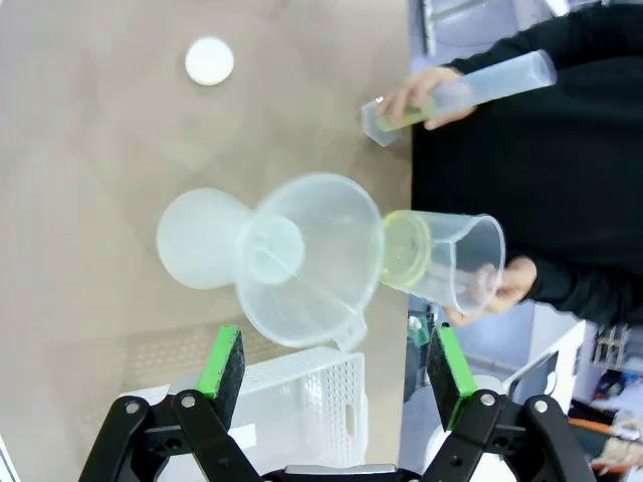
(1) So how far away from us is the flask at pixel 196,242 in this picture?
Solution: about 371mm
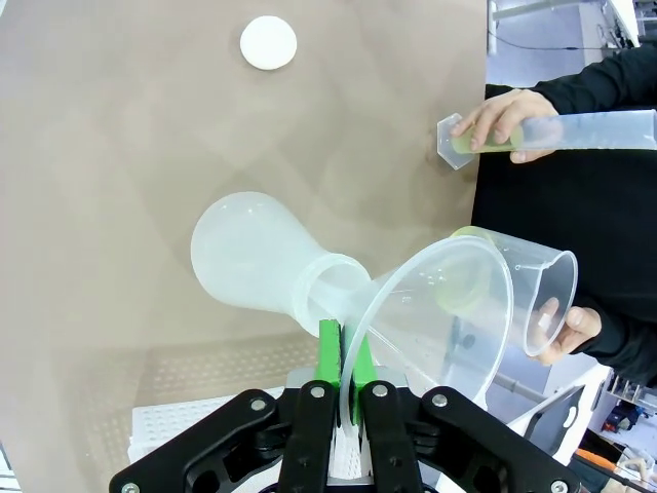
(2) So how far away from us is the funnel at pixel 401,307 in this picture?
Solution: about 177mm
